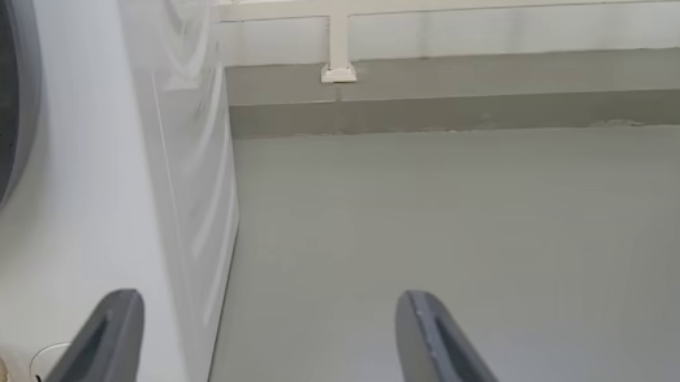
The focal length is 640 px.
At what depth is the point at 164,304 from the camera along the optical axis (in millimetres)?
518

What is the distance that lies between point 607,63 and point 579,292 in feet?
1.926

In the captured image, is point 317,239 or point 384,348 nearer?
point 384,348

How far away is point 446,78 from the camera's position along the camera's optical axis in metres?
1.170

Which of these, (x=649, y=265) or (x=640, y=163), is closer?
(x=649, y=265)

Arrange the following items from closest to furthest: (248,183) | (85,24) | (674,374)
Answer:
(85,24) < (674,374) < (248,183)

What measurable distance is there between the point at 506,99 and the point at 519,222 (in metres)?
0.296

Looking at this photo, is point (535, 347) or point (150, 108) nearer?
point (150, 108)

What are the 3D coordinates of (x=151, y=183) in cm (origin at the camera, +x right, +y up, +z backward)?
(-14.1, 0.5, -46.9)

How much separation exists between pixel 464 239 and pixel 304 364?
30.9cm

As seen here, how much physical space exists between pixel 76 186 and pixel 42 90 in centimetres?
7.9

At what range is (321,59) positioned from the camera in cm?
117.3

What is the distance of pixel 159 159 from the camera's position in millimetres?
487

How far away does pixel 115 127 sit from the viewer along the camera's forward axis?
44.2 centimetres

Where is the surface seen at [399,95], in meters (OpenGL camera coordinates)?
(0.100, 0.162, -1.122)

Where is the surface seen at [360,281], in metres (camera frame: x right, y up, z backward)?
(0.025, -0.112, -0.795)

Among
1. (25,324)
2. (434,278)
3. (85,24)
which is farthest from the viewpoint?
(434,278)

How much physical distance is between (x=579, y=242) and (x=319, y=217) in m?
0.342

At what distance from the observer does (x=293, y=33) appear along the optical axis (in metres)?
1.143

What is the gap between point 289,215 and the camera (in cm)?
94.7

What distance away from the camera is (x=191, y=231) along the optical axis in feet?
1.937

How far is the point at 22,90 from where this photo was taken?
0.397m

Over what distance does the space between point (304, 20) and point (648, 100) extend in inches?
22.93
